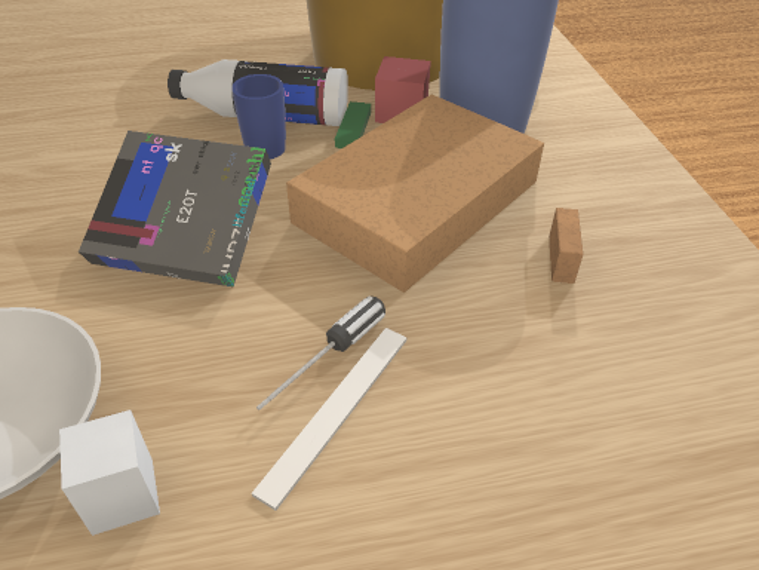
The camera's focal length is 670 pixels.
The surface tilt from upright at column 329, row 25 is 3°.
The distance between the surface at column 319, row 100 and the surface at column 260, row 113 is 74 millimetres.
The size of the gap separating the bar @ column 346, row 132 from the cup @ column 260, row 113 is 49 millimetres.
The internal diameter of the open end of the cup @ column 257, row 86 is 41 millimetres.
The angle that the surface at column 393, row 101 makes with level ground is 90°.
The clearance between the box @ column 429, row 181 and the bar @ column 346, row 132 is 34 millimetres.
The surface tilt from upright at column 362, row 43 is 4°.
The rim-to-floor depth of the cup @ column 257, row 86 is 66 millimetres.
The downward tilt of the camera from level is 45°.
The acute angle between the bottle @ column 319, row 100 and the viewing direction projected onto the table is 83°.
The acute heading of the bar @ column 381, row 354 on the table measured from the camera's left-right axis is 58°.
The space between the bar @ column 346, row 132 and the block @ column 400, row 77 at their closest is 7 millimetres.
